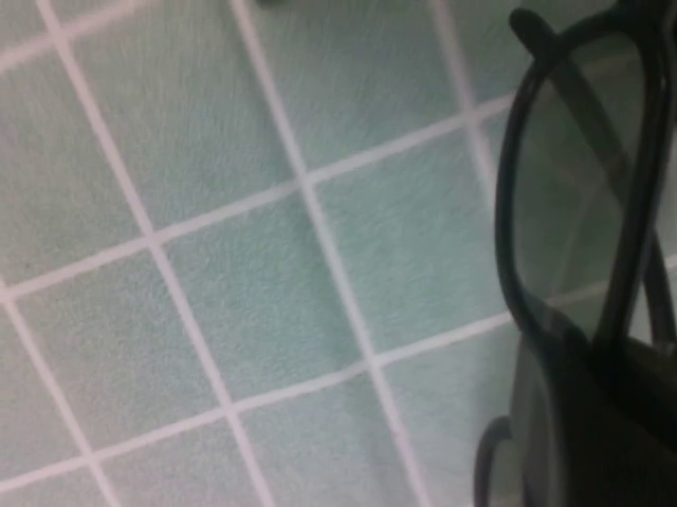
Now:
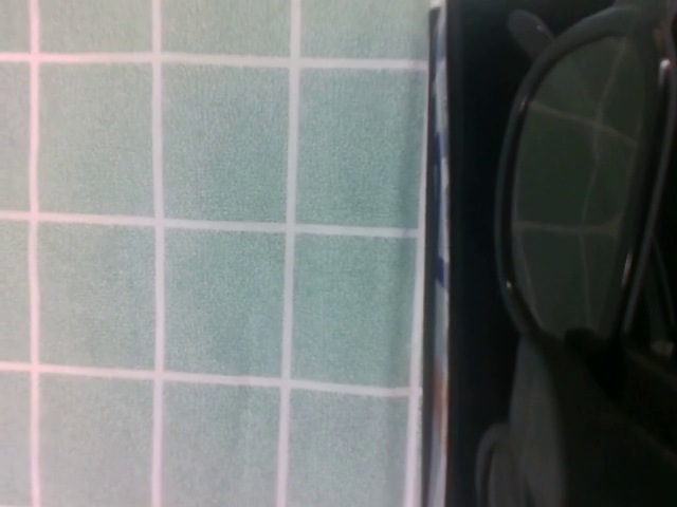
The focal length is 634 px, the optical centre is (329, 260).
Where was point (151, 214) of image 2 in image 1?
out of view
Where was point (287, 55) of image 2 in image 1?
out of view
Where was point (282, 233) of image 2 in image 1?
out of view
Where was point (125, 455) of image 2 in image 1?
out of view
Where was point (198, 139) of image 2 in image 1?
out of view
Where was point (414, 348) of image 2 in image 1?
out of view
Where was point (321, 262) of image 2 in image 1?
out of view
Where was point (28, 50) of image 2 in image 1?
out of view
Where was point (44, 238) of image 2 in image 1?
out of view
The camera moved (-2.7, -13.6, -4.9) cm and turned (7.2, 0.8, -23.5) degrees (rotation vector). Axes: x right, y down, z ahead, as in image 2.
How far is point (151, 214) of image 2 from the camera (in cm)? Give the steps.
Match in image 1: out of view, so can't triangulate
Depth ≈ 19.3 cm
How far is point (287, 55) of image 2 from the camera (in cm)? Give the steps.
Match in image 1: out of view, so can't triangulate
Depth ≈ 18.6 cm
